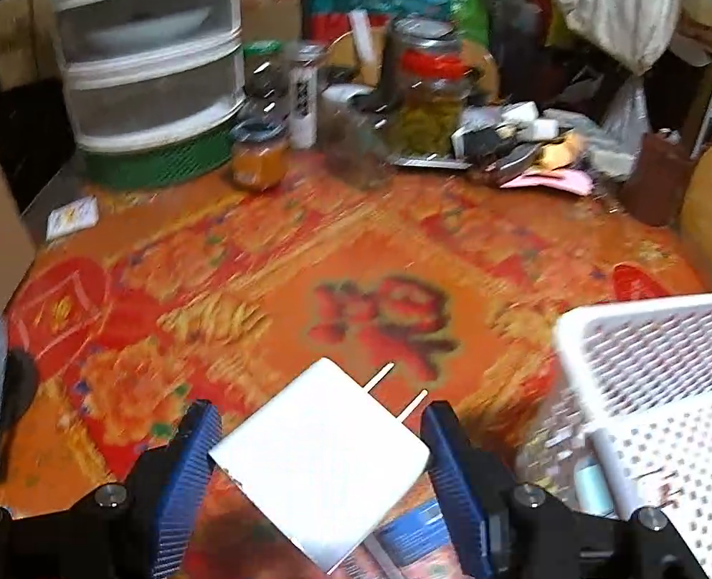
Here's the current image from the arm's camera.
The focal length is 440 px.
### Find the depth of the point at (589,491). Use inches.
6.8 inches.

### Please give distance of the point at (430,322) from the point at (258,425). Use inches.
11.5 inches.

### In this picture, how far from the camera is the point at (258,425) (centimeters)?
10.3 centimeters.

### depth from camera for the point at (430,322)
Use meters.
0.381 meters.

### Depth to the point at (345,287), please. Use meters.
0.406 meters.

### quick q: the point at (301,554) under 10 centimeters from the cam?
No.

